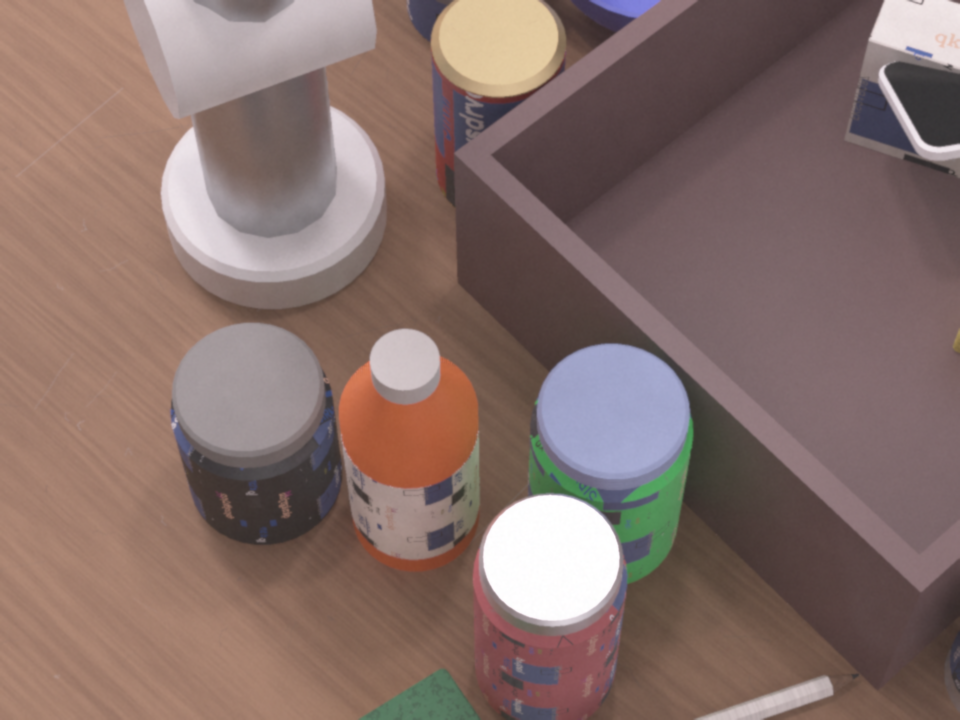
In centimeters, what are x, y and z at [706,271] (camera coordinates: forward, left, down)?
(114.8, -11.8, -4.6)

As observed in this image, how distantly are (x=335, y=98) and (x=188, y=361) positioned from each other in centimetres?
24.5

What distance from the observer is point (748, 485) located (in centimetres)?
101.1

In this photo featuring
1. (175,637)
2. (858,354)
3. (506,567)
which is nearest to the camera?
(506,567)

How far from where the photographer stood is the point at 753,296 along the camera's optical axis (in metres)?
1.141

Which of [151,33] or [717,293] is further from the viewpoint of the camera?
[717,293]

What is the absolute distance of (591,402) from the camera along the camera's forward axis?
0.978 m

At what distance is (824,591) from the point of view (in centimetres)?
101.7

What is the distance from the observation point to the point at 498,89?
3.481 ft

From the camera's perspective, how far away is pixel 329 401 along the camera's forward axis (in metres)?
1.026

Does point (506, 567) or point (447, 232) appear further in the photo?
point (447, 232)

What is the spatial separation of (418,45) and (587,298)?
260mm

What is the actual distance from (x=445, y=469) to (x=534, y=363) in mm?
157

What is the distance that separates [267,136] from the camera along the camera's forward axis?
41.14 inches

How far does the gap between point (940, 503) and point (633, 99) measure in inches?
9.94

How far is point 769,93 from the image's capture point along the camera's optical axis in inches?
47.34

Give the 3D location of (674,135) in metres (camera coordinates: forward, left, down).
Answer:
(1.184, -0.104, -0.120)

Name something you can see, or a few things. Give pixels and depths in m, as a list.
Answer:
- jar [257,433]: 0.997 m
